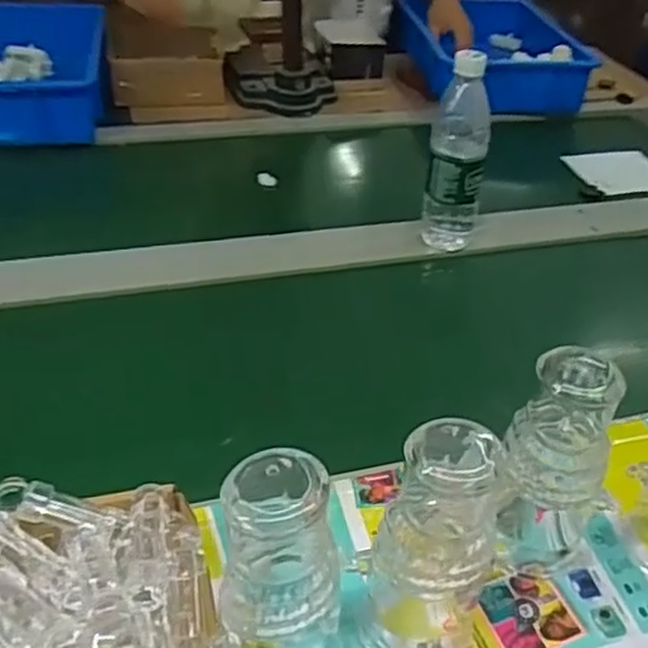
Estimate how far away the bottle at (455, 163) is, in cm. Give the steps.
Edge pixels: (468, 49), (447, 252)
Actual span ≈ 23.0 cm
Apparent span = √((468 - 447)² + (252 - 49)²) = 204 px
Focal length ≈ 740 px
Depth = focal length × actual span / apparent span = 740 × 23.0 / 204 = 83.4 cm
